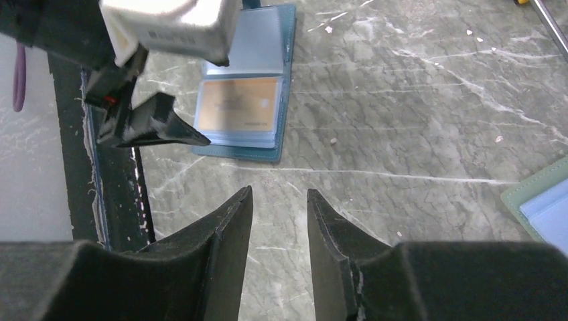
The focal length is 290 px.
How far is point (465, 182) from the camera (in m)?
0.230
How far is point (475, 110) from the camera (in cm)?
23.4
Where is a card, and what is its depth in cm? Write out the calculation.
Location: (237, 106)
Opposite edges: (238, 79), (238, 131)
Size in pixels = 131 − 79 = 52 px
Physical size ≈ 5.5 cm
Depth = focal length × physical size ÷ size in pixels = 290 × 5.5 ÷ 52 = 30.7 cm
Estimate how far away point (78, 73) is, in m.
0.396
